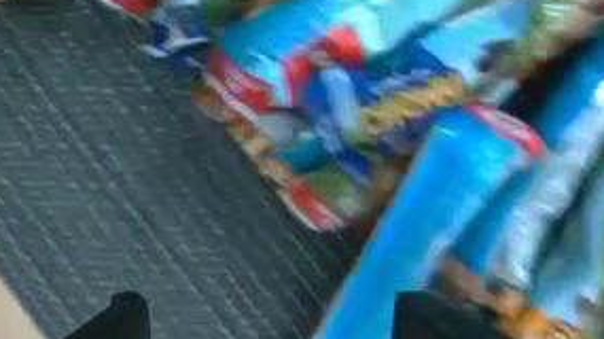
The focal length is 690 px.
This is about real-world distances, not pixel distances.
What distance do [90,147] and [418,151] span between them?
0.13m

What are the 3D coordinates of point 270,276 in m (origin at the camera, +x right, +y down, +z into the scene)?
(-0.013, 0.042, 0.270)

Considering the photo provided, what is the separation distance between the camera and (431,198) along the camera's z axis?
233 millimetres

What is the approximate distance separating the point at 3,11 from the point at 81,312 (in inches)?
5.17

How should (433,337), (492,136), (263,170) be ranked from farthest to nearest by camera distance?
(263,170) > (492,136) > (433,337)

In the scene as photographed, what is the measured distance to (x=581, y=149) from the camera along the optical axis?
0.808 feet

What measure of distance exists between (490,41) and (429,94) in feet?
0.08

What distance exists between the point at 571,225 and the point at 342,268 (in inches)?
3.20

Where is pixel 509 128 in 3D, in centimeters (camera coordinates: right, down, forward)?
(6.7, -1.3, 23.8)

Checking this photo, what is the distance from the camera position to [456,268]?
0.25m

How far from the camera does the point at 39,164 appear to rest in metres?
0.28

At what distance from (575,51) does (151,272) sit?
174 mm

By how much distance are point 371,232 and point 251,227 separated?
48mm

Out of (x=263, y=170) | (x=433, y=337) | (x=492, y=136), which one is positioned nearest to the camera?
(x=433, y=337)

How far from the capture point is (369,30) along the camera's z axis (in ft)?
0.76

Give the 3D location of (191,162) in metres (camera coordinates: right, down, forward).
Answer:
(-0.045, -0.003, 0.275)

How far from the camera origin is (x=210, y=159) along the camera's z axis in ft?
0.90

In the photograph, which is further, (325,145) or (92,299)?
(92,299)

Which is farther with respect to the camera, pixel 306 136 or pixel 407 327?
pixel 306 136

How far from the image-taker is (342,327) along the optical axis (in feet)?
0.79

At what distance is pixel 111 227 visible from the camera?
0.27 meters

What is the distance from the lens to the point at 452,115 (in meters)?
0.23

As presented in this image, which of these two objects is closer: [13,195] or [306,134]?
[306,134]
